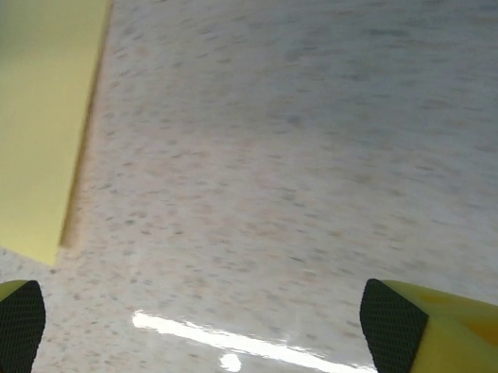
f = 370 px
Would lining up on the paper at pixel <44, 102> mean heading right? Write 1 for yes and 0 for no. 0
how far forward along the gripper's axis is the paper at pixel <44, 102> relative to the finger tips 169 millimetres.
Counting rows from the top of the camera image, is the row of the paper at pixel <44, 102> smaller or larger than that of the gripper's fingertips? Smaller.
